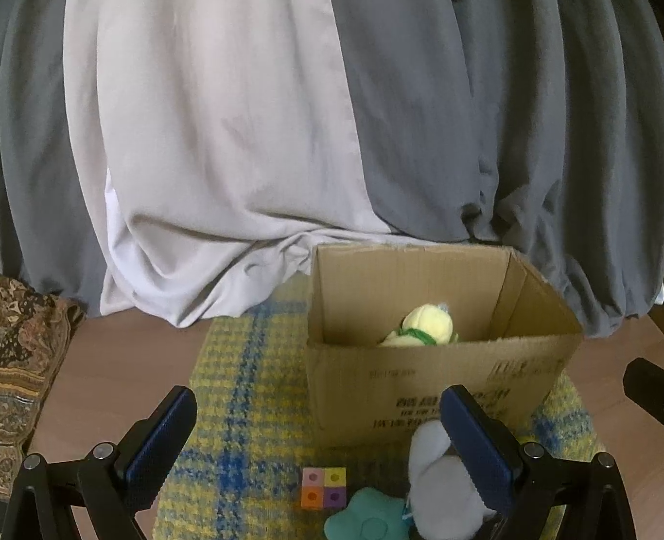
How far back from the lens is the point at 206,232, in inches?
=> 15.8 in
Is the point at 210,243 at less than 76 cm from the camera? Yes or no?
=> yes
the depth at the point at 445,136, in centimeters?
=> 37.9 cm
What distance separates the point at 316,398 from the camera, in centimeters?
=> 21.2 cm
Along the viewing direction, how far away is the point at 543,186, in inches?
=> 14.1 in
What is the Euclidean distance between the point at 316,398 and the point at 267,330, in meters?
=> 0.223 m
